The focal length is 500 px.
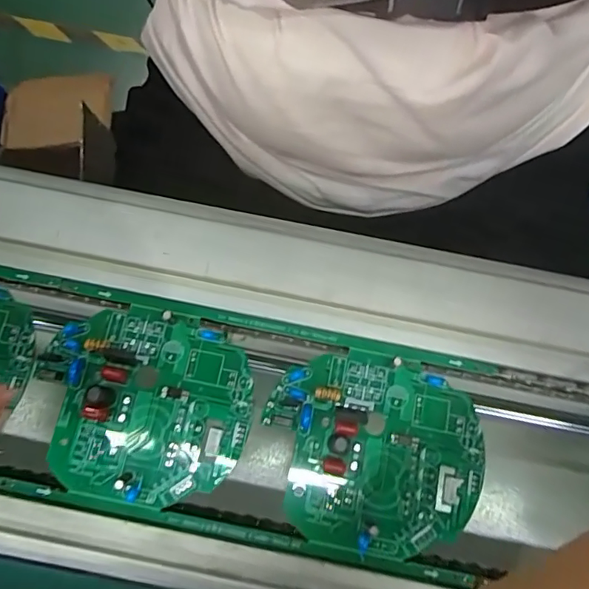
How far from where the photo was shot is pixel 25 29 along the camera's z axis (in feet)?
3.654

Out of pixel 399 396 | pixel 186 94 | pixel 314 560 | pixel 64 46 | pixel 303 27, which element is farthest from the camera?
pixel 64 46

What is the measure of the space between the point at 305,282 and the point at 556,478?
8.57 inches

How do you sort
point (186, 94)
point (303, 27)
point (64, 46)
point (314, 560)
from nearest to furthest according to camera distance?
1. point (314, 560)
2. point (303, 27)
3. point (186, 94)
4. point (64, 46)

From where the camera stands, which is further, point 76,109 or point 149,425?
point 76,109

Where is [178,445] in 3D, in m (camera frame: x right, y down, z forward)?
(-0.051, 0.067, 0.220)

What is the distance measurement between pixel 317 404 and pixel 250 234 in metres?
0.084

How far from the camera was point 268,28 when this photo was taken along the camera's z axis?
0.277 meters

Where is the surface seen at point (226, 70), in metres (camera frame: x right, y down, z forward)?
(-0.042, -0.138, 0.306)

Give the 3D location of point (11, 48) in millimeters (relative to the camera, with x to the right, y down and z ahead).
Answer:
(-637, -554, 1119)

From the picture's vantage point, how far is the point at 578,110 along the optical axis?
1.246ft

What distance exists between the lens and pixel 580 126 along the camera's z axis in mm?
394

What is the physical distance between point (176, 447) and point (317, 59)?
219 mm

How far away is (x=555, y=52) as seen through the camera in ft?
0.879

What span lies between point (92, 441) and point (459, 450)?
6.41 inches

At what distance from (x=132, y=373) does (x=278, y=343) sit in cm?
11.0

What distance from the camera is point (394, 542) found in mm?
214

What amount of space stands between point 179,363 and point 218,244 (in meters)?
0.058

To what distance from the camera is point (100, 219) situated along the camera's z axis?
0.237 metres

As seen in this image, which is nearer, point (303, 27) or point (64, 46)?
point (303, 27)

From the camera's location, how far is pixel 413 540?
8.40 inches

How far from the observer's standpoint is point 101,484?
21.6cm

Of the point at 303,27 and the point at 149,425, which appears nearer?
the point at 149,425
